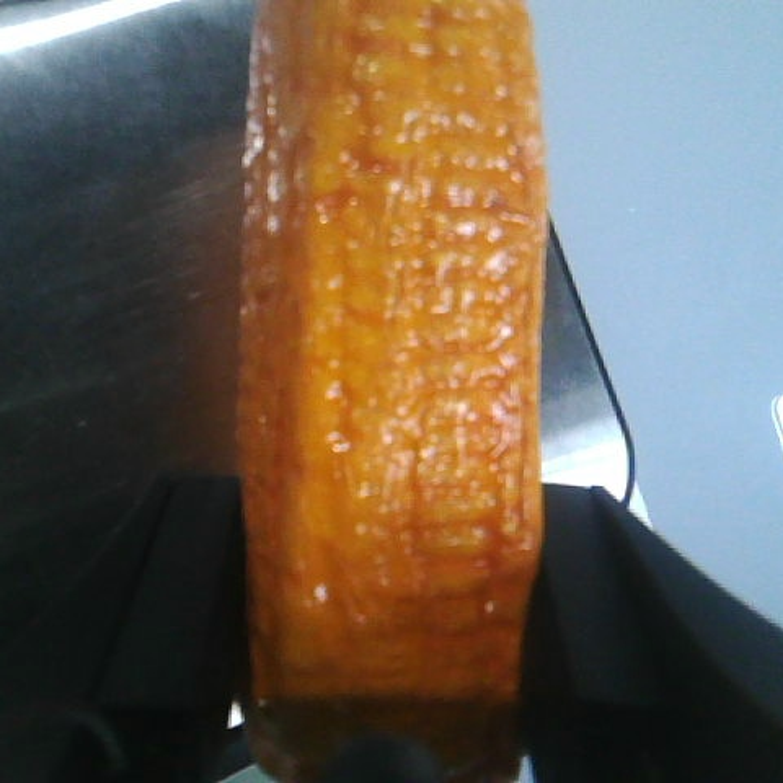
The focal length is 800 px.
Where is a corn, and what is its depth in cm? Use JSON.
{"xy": [395, 207], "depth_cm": 9.0}
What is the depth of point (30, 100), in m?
0.144
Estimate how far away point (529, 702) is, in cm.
9.1
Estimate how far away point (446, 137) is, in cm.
9.1
